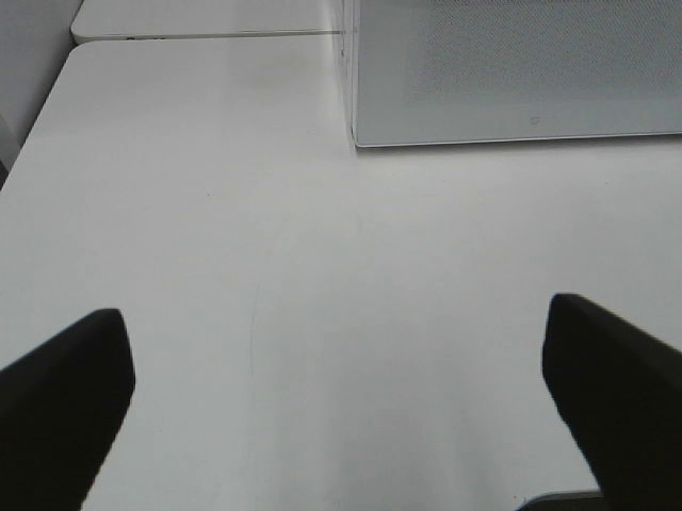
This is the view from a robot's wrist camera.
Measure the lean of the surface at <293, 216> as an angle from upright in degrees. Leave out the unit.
90
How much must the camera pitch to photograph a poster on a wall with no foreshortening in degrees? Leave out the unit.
52
